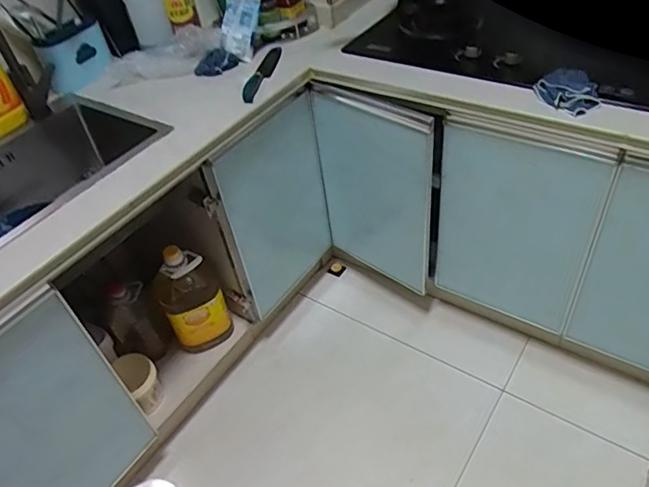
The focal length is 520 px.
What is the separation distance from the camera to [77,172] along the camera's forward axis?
1.359m

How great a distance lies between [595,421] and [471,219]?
2.158 ft

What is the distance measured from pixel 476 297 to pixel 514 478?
48.1 cm

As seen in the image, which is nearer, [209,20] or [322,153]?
[209,20]

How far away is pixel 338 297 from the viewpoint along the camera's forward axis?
5.865 ft

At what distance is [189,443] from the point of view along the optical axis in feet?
5.034

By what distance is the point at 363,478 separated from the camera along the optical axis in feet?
4.519

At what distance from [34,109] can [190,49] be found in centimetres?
38.8

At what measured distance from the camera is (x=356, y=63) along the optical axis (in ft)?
4.488

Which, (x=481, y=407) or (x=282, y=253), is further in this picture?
(x=282, y=253)

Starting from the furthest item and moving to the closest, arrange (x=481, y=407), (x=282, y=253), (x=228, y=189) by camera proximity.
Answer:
(x=282, y=253) → (x=481, y=407) → (x=228, y=189)

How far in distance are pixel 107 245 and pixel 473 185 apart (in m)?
0.907

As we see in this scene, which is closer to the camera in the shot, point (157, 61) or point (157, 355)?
point (157, 61)

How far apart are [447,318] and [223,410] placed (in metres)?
0.754

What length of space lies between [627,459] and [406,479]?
55.4 centimetres

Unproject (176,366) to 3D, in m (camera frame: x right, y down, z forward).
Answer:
(-0.421, 0.350, 1.484)

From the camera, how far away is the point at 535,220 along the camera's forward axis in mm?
1357

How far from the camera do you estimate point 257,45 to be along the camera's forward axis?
135.7 centimetres

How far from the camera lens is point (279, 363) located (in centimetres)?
167.0

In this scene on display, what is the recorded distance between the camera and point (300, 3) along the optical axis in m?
1.418

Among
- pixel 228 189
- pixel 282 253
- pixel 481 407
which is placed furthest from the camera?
pixel 282 253

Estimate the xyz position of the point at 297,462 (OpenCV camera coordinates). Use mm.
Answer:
(-76, 611, 1464)

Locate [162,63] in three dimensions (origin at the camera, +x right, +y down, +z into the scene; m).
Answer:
(-0.390, -0.434, 1.262)
